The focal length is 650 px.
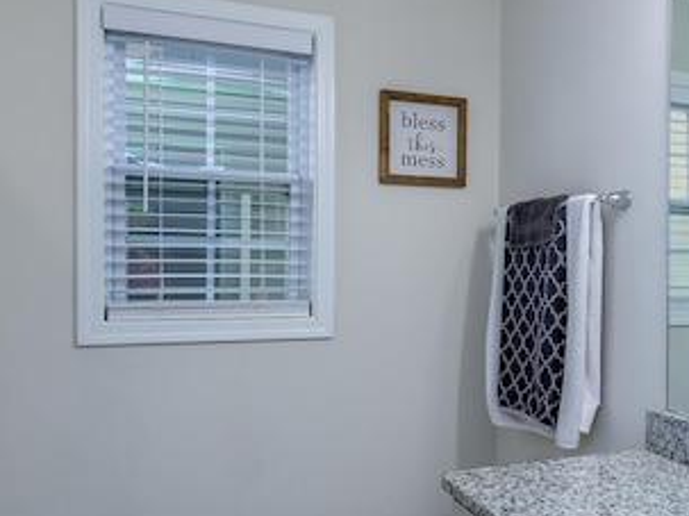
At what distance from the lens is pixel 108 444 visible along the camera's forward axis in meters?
2.02

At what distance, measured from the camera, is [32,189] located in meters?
1.98

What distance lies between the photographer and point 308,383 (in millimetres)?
2132

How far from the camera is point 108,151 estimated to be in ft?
6.66

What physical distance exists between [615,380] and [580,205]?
48cm

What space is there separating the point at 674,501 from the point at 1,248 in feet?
5.88

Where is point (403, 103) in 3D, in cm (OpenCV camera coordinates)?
(21, -52, 220)

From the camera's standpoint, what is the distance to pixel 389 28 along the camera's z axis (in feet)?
7.19

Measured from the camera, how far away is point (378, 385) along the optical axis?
2.19 meters

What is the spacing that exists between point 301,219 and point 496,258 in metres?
0.64

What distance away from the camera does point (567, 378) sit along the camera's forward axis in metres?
1.68

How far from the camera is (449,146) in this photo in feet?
7.36

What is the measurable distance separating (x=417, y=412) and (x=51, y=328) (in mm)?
1115

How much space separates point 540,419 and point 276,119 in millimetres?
1237

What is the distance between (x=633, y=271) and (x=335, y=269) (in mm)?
949

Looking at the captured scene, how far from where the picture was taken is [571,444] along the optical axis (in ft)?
5.37

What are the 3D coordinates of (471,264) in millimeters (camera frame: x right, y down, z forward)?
(459, 24, 2263)

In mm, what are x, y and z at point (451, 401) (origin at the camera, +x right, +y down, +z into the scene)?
(383, 500, 2249)
